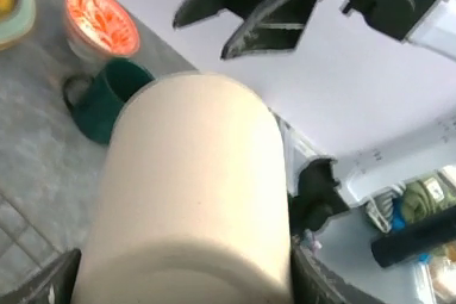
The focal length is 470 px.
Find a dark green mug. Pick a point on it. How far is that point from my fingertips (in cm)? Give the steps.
Where the fingertips would meet: at (187, 257), depth ≈ 14.9 cm
Dark green mug: at (97, 109), depth ≈ 57.2 cm
Forward = object depth - fingertip depth = 57.2 - 14.9 = 42.3 cm
Right of the fingertips ≈ -11.5 cm
Down from the fingertips ≈ -12.9 cm
Distance = √(forward² + right² + down²) = √(42.3² + (-11.5)² + (-12.9)²) = 45.7 cm
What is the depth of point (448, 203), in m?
1.030
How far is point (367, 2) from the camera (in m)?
0.432
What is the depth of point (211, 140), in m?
0.142
